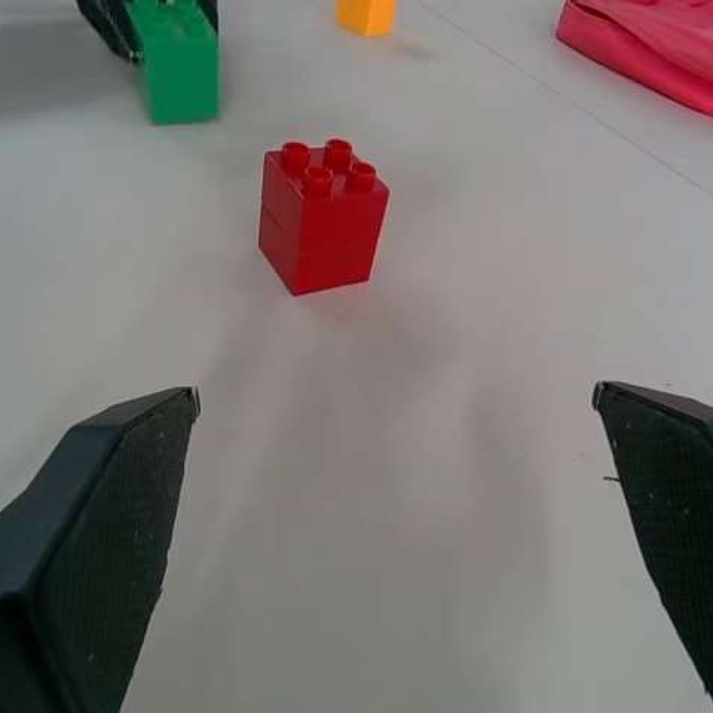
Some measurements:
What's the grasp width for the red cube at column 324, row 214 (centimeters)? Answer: 4.4cm wide.
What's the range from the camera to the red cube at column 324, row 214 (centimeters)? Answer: 18.2cm from the camera.
